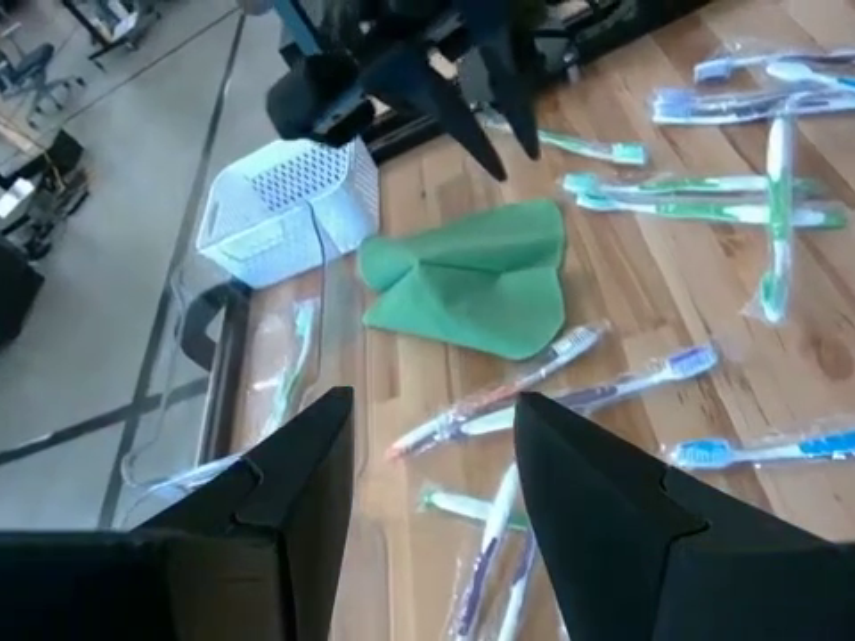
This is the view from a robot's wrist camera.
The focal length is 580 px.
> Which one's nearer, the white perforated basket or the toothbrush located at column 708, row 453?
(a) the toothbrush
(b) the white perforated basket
(a)
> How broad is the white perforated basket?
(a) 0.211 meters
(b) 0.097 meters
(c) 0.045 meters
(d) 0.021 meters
(a)
